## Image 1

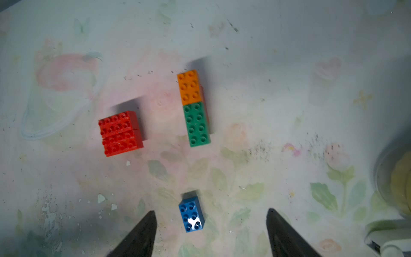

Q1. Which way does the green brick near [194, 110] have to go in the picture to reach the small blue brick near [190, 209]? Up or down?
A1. down

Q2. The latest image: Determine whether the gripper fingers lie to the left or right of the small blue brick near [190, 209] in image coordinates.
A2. right

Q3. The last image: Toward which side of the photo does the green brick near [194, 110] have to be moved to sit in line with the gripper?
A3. right

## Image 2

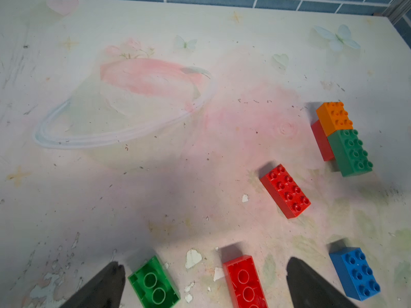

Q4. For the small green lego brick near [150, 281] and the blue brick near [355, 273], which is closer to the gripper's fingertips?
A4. small green lego brick

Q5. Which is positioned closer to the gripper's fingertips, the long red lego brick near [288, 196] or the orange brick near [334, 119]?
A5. long red lego brick

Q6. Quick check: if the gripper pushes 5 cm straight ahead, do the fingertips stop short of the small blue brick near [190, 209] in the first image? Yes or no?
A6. Yes.

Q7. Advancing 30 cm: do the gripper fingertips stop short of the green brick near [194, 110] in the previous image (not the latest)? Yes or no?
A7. No.

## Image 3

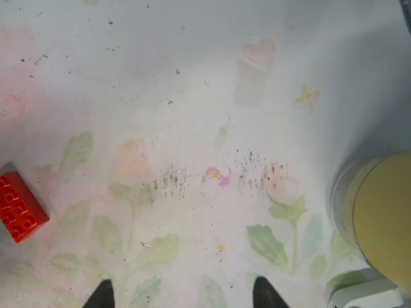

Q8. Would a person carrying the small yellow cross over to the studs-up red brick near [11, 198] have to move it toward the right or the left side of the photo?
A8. left

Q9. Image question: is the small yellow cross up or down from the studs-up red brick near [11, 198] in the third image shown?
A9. up

